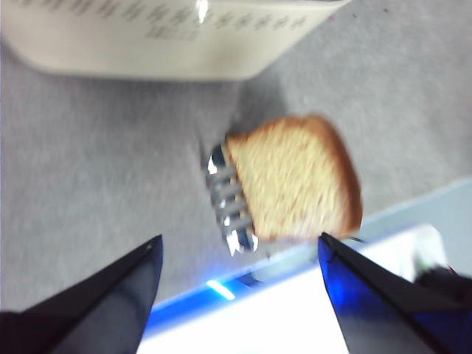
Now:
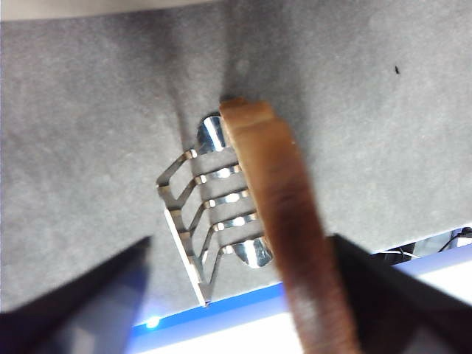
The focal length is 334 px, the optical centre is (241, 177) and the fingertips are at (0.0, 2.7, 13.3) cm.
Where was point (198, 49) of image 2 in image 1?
[213, 107]
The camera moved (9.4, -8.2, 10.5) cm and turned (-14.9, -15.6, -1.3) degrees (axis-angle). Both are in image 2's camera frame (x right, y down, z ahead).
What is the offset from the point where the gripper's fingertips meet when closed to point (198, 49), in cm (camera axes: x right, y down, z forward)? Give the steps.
In image 1: (213, 107)
Lens distortion: small
Without the rotation = (213, 107) rotated by (14.9, 15.6, 1.3) degrees = (310, 7)
Disparity in x = 310 - 198 = 112 px
Pixels from centre = 310 - 241 = 69 px
Depth = (focal length × move right - pixels from centre × move ahead) / disparity = (334 × 9.4 - 69 × 10.5) / 112 = (3139.6 - 724.5) / 112 = 2415.1 / 112 = 21.6 cm
Right of the camera = (x - centre x) × depth / focal length = (198 - 241) × 21.6 / 334 = -2.8 cm
Down from the camera = (y - centre y) × depth / focal length = (49 - 177) × 21.6 / 334 = -8.3 cm
Offset = (right, down, depth) - fingertips = (-2.8, -8.3, 21.6) - (0.0, 2.7, 13.3) = (-2.8, -11.0, 8.3) cm
If I closed now, would that point be between the fingertips? no
